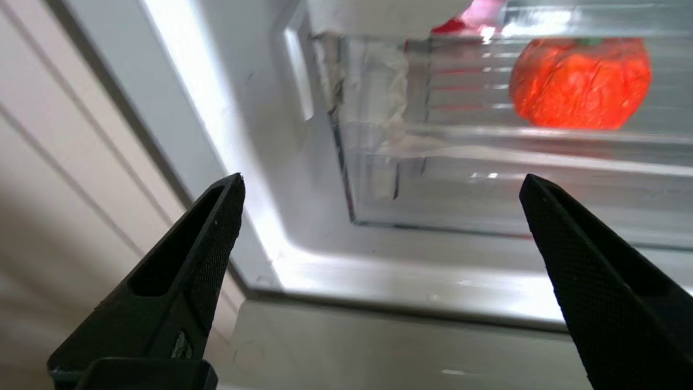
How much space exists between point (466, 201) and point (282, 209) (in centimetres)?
11.1

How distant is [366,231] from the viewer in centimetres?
23.0

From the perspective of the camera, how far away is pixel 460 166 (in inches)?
9.23

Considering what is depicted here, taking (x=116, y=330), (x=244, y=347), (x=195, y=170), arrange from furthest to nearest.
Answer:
(x=244, y=347), (x=195, y=170), (x=116, y=330)

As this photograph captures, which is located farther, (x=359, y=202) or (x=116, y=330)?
(x=359, y=202)

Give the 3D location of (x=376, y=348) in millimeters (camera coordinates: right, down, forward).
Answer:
(19, 97, 237)

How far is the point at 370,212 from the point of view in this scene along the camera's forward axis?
0.233 m

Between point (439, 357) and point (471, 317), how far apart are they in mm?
33

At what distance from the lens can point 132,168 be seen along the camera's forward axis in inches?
8.76

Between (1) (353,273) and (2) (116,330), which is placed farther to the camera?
(1) (353,273)

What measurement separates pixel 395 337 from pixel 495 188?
0.372 ft

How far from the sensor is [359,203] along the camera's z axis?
0.232 m

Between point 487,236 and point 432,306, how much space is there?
0.190 ft

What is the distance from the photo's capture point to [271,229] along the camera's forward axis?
22.0cm

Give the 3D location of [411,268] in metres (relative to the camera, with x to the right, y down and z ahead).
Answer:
(0.038, 0.043, 0.221)

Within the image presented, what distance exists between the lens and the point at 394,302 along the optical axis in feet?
0.800

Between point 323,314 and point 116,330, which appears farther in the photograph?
point 323,314

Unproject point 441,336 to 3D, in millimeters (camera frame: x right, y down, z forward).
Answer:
(60, 89, 237)

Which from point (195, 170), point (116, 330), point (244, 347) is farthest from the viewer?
point (244, 347)

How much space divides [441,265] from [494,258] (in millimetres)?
31

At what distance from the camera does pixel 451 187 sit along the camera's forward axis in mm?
232

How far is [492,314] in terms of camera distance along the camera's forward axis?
0.231 meters

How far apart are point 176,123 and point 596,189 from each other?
0.766 feet
